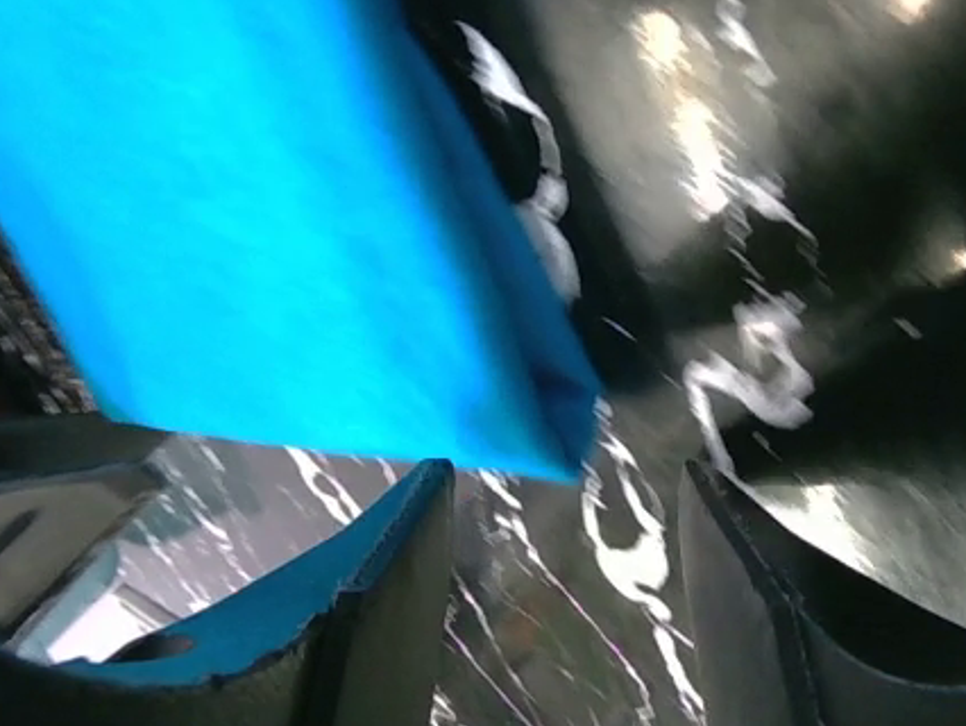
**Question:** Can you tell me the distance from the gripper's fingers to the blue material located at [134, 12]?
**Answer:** 0.114 meters

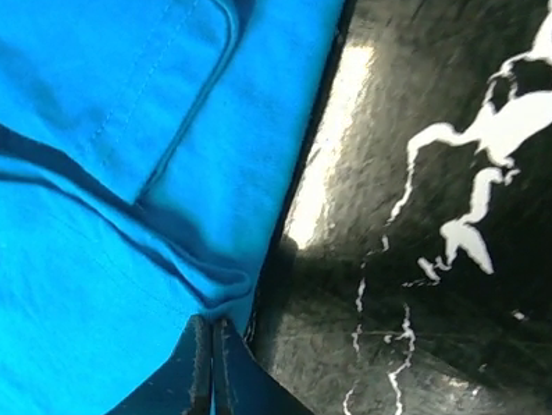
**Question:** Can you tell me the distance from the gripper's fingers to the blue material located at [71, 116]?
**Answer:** 0.075 meters

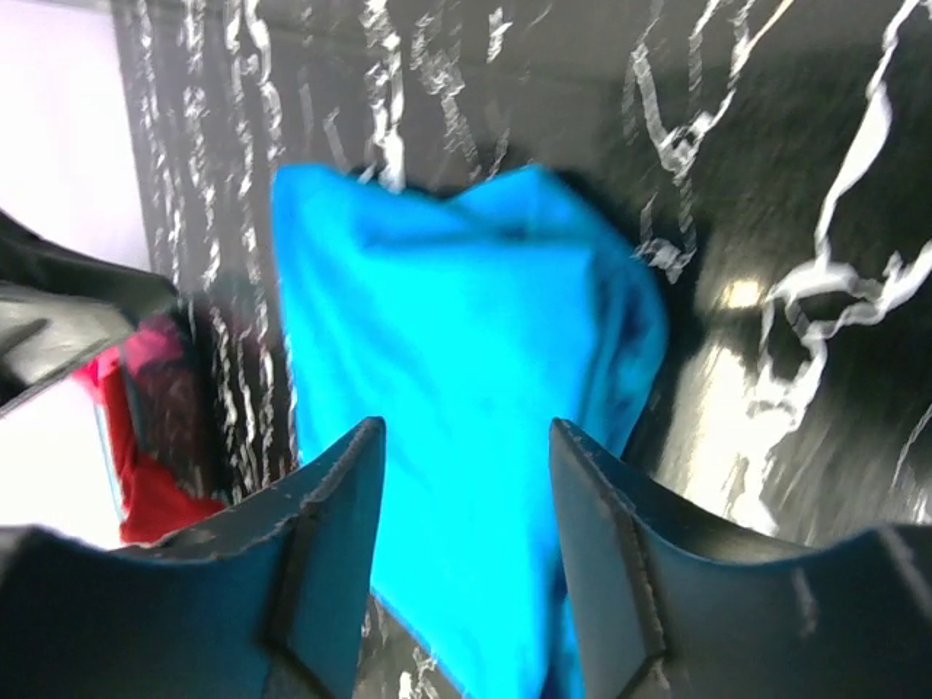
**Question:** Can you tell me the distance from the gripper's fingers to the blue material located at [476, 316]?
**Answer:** 0.062 meters

